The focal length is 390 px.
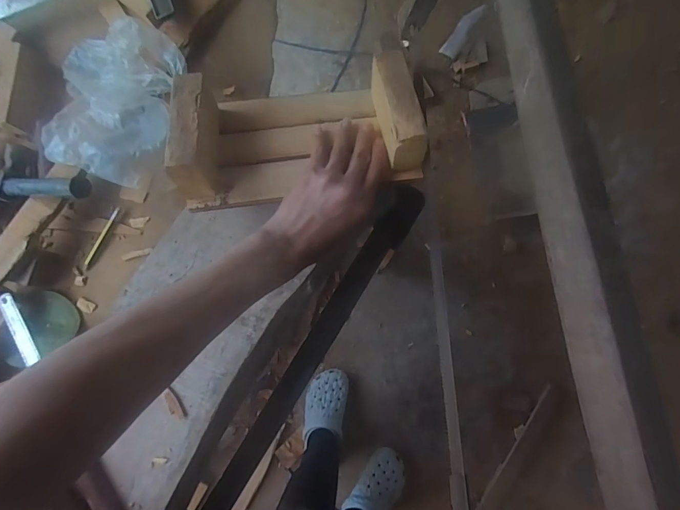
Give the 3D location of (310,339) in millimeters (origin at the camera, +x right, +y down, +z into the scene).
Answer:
(-39, 114, 520)

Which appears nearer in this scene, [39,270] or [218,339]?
[218,339]

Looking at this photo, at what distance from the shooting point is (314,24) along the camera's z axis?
127.4cm

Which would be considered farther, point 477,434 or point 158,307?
point 477,434

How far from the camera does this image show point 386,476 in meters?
1.055

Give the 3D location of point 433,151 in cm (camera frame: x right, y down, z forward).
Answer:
(29.7, -32.6, 121.2)

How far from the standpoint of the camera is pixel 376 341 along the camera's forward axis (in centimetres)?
114.5

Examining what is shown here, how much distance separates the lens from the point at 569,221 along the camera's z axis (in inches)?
8.42

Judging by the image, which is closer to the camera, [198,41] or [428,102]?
[198,41]

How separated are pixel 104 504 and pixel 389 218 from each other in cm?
46.2

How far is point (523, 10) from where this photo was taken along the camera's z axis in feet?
0.855

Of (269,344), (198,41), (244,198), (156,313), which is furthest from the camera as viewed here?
(198,41)

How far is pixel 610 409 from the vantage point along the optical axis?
18.6 centimetres

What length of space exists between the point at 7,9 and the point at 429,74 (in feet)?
3.404

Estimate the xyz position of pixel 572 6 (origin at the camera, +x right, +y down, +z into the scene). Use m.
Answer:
(0.748, -0.799, 1.224)

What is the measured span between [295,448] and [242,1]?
3.546ft

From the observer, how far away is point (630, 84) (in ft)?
3.867

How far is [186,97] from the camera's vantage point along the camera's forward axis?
0.400 metres

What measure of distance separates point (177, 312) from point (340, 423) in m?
0.887

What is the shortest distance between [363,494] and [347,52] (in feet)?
4.301

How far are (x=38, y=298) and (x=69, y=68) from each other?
313mm

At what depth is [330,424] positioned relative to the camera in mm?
1070

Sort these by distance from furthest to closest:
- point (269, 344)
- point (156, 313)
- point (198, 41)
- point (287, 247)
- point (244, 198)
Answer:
point (198, 41)
point (269, 344)
point (244, 198)
point (287, 247)
point (156, 313)
